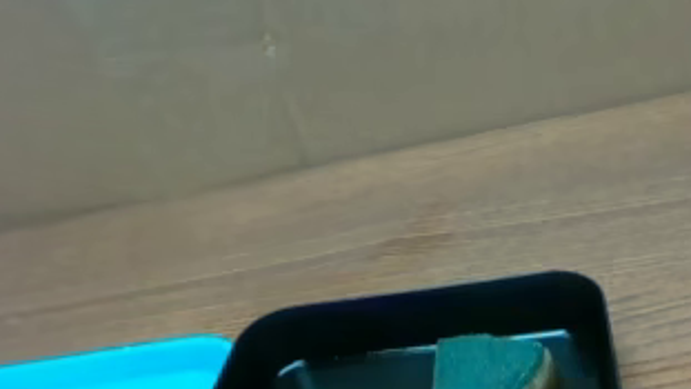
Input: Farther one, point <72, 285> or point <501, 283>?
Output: point <72, 285>
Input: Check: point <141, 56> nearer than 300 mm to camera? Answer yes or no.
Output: no
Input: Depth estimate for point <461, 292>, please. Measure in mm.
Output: about 362 mm
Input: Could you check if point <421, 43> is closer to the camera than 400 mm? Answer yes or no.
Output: no
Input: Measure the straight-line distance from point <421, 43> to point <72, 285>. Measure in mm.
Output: about 346 mm
